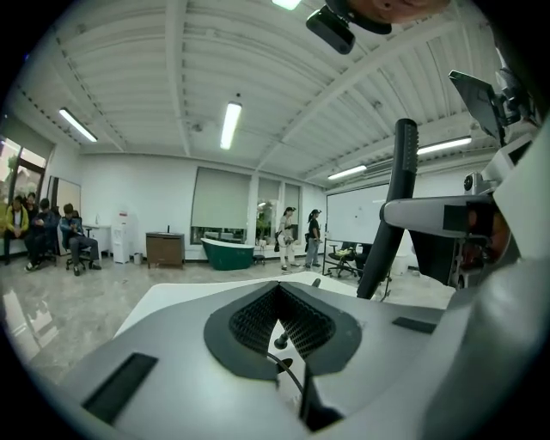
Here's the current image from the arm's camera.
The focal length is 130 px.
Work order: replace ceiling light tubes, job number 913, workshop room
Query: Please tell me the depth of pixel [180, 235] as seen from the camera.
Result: 2.38m
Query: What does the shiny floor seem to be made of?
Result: It seems to be made of polished stone or tile.
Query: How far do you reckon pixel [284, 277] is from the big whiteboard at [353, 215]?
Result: 1.54m
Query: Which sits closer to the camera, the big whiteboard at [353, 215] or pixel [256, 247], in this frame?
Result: the big whiteboard at [353, 215]
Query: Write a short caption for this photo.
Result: Fisheye view of people in a bright workspace
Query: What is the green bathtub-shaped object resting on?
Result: the floor
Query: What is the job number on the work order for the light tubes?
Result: 913
